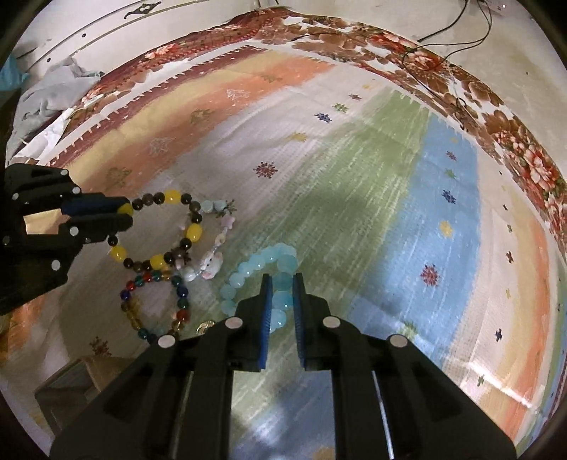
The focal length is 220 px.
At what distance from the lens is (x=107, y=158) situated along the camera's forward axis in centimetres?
20.8

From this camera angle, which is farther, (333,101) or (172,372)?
(333,101)

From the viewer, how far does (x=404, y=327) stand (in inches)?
5.62

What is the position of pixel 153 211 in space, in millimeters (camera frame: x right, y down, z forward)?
(-123, -17, 179)

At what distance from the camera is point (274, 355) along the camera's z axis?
0.134m

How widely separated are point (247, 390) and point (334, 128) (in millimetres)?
283

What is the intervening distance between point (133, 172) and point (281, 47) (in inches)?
19.28

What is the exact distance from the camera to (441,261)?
0.170 m

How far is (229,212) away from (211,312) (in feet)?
0.280

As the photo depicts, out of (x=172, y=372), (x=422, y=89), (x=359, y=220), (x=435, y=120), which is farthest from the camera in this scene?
(x=422, y=89)

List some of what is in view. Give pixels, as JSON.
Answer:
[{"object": "pale blue bead bracelet", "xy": [262, 264]}]

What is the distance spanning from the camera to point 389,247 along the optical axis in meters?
0.175

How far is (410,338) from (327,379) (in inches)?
2.96

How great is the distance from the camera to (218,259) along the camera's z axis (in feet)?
0.536

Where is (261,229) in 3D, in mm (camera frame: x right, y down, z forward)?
(-18, 0, 178)

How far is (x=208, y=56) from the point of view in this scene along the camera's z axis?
0.382 m

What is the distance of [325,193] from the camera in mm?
198

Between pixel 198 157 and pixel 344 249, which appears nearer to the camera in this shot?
pixel 344 249
